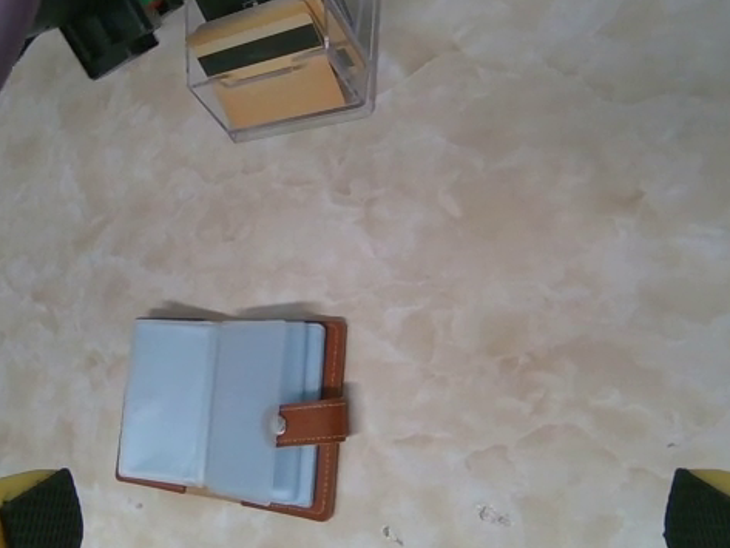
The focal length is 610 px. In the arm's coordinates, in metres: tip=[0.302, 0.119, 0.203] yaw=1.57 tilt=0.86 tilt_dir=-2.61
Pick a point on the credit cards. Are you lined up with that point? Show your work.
Credit cards: at (263, 48)
Where the gripper would land if it went straight down: (605, 453)
Gap right in the image ~ -0.147 m
Gap up in the image ~ 0.213 m
Image right, in the arm's axes = (cos(yaw), sin(yaw)) = (cos(1.57), sin(1.57)) = (0.001, 1.000)
Image up, in the arm's axes = (-sin(yaw), cos(yaw)) = (-1.000, 0.001)
Move = gap right * image right + gap up * image up = -0.147 * (0.001, 1.000) + 0.213 * (-1.000, 0.001) = (-0.213, -0.147) m
New position = tip + move = (0.302, 0.119) + (-0.213, -0.147) = (0.089, -0.028) m
Length of the move = sqrt((-0.213)**2 + (-0.147)**2) = 0.259 m
Lined up (within 0.02 m)? 0.259 >= 0.02, so no
